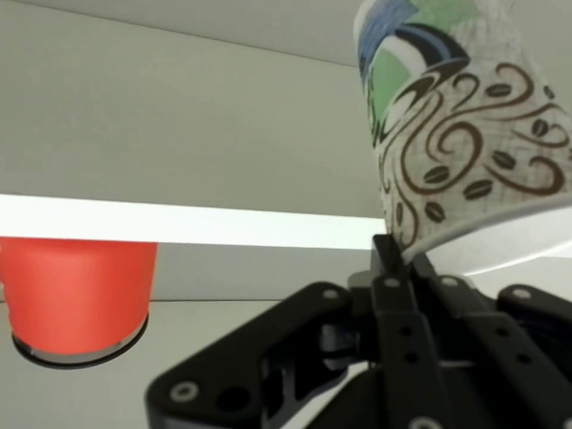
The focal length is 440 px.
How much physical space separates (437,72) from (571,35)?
0.320 meters

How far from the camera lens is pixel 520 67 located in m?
0.145

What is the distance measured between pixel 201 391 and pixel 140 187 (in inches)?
4.61

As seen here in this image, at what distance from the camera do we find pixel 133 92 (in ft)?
0.868

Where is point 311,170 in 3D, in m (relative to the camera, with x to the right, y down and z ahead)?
(0.014, -0.023, 0.233)

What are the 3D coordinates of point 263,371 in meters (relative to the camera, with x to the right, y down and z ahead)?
(-0.005, 0.034, 0.095)

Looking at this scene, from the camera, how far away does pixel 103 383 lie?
1.841 feet

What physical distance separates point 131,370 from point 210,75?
1.384 ft

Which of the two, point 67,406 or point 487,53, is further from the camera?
point 67,406

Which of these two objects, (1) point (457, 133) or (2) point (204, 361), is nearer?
(2) point (204, 361)

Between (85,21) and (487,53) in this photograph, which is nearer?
(487,53)

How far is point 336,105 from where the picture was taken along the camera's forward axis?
341 mm

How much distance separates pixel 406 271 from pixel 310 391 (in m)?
0.046

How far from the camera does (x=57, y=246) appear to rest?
224mm

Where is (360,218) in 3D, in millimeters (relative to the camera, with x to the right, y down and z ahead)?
(35, 2, 206)

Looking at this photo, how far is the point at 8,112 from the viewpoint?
0.700 feet

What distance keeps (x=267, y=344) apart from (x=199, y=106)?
202 mm

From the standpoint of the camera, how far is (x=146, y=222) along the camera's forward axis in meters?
0.181

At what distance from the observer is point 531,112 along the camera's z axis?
5.26 inches

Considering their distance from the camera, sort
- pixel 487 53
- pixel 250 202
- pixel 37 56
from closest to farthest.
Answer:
pixel 487 53 → pixel 250 202 → pixel 37 56

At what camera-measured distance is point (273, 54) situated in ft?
1.407

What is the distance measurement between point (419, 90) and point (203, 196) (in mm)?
97

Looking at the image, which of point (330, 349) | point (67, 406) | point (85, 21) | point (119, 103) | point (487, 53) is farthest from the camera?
point (67, 406)
